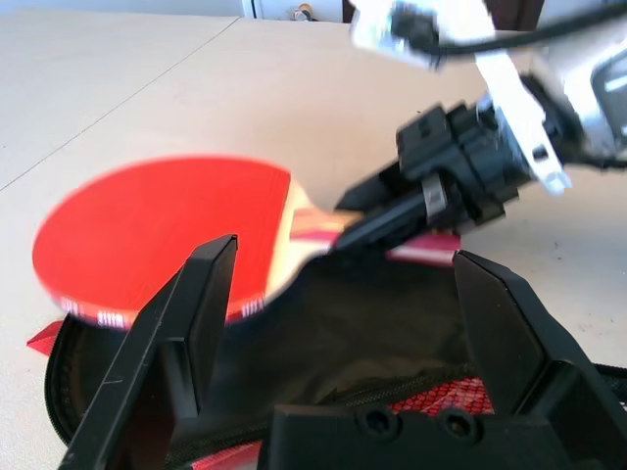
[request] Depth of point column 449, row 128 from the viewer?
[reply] 19.3 centimeters
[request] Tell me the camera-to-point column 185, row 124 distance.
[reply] 44.7 centimeters
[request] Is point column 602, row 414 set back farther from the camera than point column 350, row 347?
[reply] no
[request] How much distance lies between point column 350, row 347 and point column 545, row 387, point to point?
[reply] 16.4 centimeters
